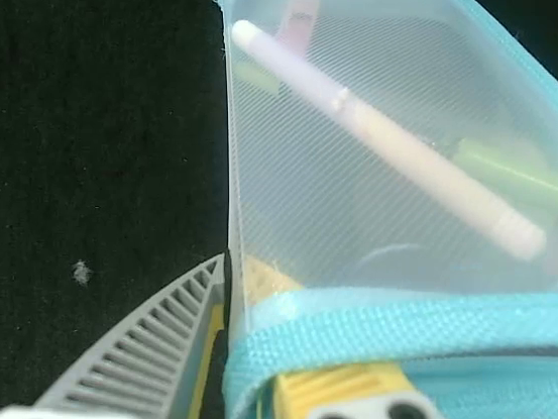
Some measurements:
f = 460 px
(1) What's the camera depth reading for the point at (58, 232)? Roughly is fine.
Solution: about 0.25 m
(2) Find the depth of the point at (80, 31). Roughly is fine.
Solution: about 0.26 m
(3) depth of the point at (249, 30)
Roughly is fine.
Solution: about 0.24 m
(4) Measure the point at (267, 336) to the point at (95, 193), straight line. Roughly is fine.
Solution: about 0.19 m
